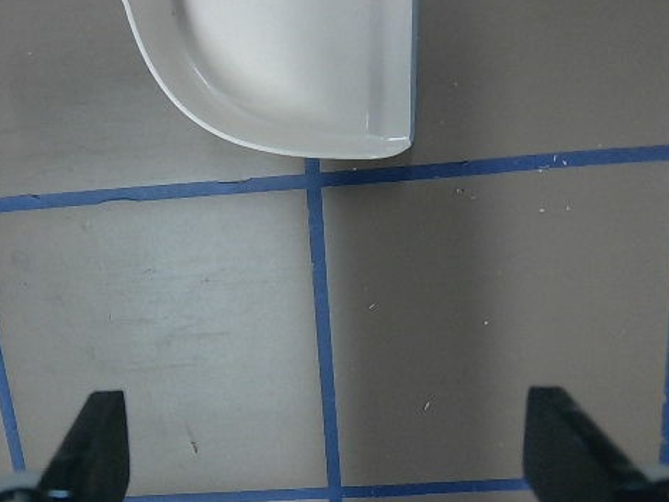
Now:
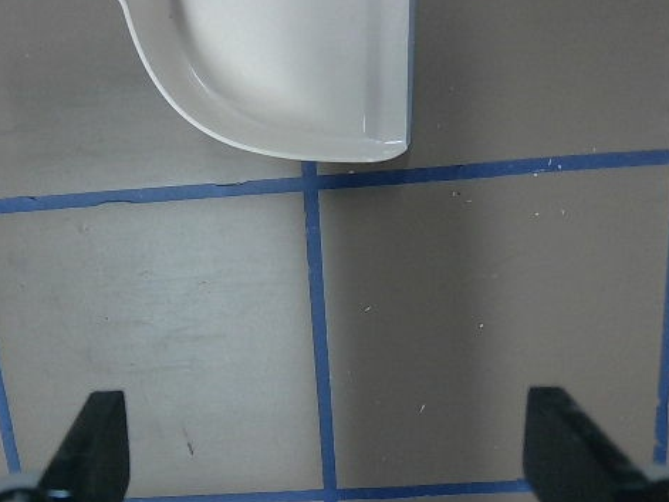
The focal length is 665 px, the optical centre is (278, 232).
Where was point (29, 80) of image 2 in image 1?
[31, 78]
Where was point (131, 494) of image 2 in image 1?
[133, 492]
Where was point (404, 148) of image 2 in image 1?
[407, 145]
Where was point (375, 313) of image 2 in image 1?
[379, 311]
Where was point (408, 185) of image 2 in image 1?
[412, 182]
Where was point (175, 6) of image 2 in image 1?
[177, 3]
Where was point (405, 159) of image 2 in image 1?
[408, 156]
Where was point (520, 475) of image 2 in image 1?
[521, 475]
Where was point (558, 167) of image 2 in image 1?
[564, 163]
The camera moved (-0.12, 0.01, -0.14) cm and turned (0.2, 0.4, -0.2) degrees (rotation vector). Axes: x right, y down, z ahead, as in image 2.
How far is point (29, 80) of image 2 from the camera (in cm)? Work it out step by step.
In image 1: (31, 78)
Lens distortion: small
Without the rotation = (31, 78) rotated by (-0.2, -0.4, 0.2) degrees = (26, 79)
Shift in x = 26 - 29 = -3 px, too small to triangulate
Depth by eye ≈ 43.0 cm
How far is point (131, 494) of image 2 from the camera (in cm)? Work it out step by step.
In image 1: (133, 492)
Lens distortion: small
Without the rotation = (133, 492) rotated by (-0.2, -0.4, 0.2) degrees = (127, 495)
Shift in x = 127 - 131 = -4 px, too small to triangulate
Depth by eye ≈ 50.4 cm
